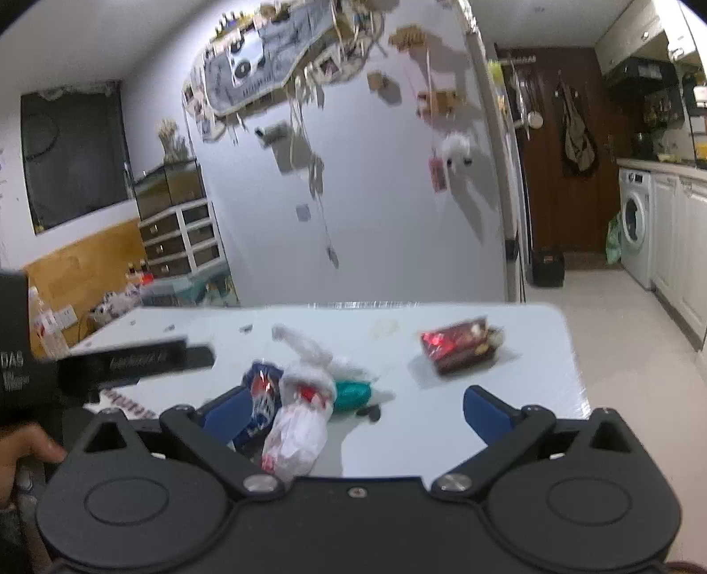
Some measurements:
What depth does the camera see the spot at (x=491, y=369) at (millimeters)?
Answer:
325 mm
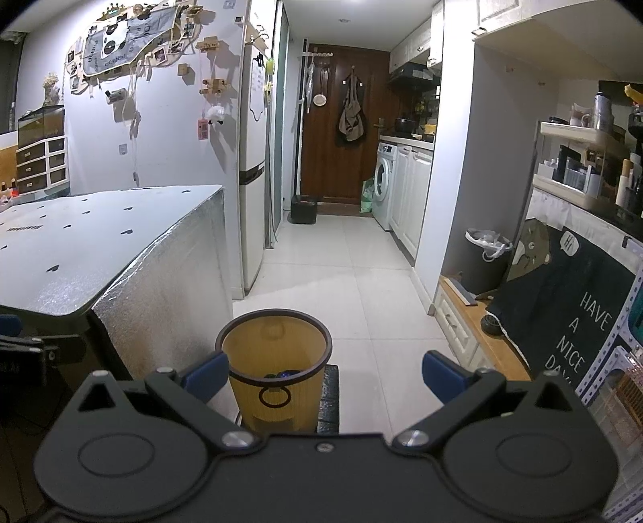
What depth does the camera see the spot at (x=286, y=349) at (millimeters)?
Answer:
752 mm
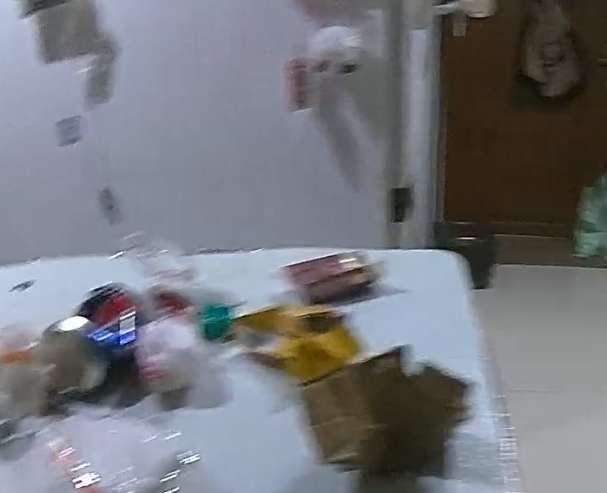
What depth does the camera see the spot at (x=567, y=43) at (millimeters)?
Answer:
3001 mm
